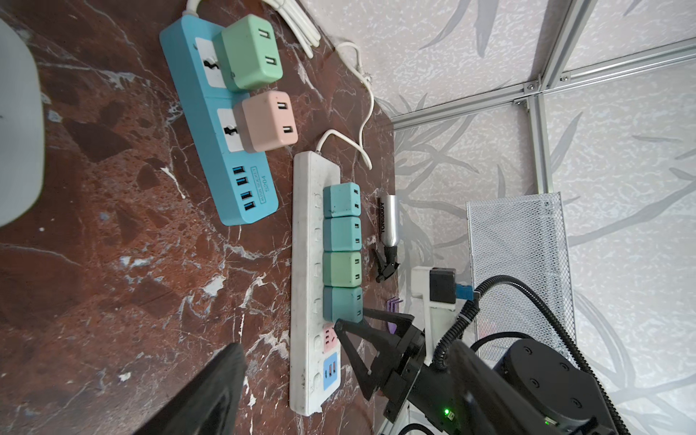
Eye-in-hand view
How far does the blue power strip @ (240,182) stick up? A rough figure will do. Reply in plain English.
It stands 32 mm high.

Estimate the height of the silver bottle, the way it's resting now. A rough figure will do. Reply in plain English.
It stands 40 mm high.

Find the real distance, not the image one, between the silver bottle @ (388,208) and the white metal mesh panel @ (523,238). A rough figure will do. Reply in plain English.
Roughly 318 mm.

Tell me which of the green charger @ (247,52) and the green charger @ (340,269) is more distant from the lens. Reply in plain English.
The green charger @ (340,269), I'd say.

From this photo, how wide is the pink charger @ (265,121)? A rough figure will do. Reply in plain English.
Approximately 52 mm.

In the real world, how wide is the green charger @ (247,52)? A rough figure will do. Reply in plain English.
Best guess: 52 mm.

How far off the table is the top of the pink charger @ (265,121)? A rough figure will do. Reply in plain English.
It reaches 78 mm.

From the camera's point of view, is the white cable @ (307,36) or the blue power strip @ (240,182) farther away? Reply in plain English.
The more distant is the white cable.

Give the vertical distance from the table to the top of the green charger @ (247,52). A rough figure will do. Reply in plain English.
It reaches 77 mm.

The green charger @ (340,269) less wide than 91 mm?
Yes

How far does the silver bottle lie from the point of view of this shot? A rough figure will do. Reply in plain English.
584 mm from the camera.

